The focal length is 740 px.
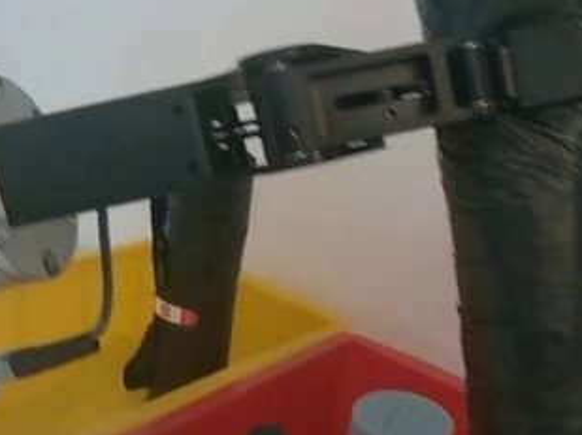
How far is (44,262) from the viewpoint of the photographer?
0.216 meters

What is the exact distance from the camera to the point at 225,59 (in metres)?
0.547

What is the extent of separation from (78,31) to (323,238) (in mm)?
283

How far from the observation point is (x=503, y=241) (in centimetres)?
18.1

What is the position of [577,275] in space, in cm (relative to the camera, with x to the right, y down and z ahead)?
(7.2, 1.4, 17.8)

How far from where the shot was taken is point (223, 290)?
427 mm

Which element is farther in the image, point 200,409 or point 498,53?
point 200,409

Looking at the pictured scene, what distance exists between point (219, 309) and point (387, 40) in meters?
0.191

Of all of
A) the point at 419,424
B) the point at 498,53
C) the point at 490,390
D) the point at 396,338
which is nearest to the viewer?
the point at 498,53

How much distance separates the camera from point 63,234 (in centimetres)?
22.3

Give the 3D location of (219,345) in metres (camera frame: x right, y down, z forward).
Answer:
(-0.041, 0.076, 0.444)

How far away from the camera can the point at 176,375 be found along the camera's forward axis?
441 mm

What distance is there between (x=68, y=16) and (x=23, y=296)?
10.71 inches

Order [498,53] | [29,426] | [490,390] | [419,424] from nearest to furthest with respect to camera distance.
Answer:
[498,53] < [490,390] < [419,424] < [29,426]

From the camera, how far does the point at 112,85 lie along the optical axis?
63.1cm

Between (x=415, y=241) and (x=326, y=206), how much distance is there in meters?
0.071

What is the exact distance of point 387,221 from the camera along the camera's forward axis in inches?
18.82

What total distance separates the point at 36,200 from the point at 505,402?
12.9 cm

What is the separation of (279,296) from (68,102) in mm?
287

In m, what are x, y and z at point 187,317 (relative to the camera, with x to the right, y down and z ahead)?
(-0.057, 0.057, 0.429)

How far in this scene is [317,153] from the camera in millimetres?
162

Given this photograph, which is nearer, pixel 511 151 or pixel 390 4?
pixel 511 151

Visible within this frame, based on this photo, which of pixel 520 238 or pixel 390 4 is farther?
pixel 390 4
